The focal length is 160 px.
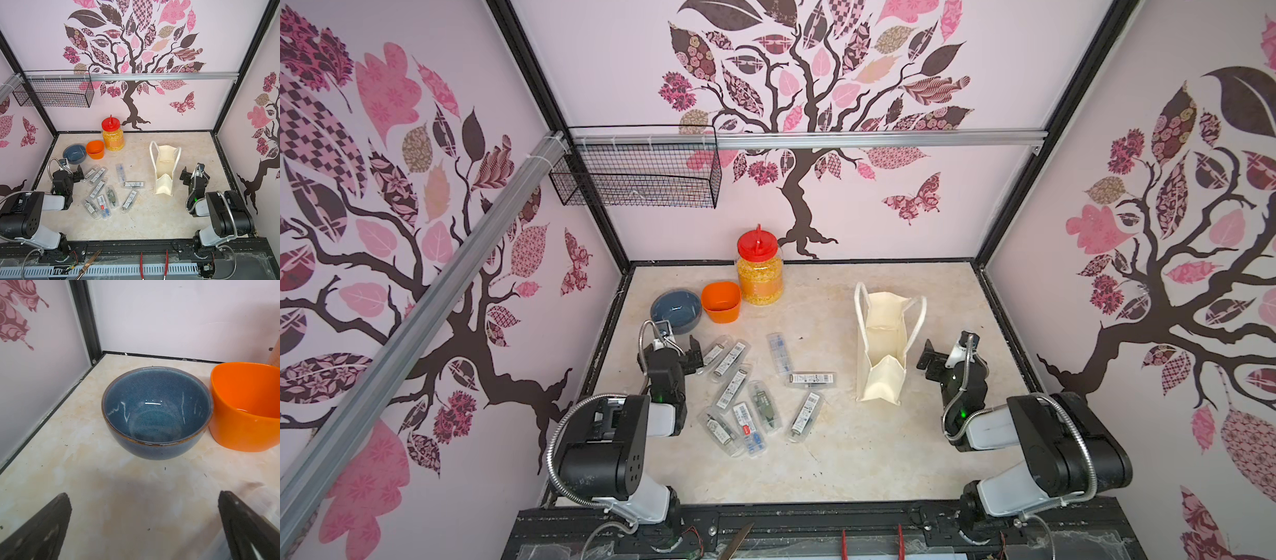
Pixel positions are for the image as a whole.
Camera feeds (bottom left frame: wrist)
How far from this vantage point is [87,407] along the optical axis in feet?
0.944

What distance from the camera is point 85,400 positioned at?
11.84 inches

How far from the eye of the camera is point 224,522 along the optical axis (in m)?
0.093

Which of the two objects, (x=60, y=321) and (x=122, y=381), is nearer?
(x=122, y=381)

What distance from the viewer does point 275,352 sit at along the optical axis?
0.236 m

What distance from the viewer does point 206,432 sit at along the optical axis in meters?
0.239

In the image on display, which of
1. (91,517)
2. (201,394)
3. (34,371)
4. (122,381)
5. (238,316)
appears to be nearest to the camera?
(91,517)

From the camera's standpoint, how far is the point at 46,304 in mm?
306

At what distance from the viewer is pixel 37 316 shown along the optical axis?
0.963 ft

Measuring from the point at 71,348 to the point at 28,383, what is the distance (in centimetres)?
14.2

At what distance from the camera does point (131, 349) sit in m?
0.451

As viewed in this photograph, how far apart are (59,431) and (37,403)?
0.392 ft

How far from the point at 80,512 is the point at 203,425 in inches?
6.23

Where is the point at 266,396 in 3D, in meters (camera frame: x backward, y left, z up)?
(-0.227, -0.186, 0.032)

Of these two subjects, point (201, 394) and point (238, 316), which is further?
point (238, 316)

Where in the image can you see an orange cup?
[256, 408]

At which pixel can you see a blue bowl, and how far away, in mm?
(156, 415), 248 mm

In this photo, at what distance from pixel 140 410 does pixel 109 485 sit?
0.112 meters

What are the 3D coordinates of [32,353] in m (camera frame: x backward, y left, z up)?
(-0.296, 0.203, 0.117)
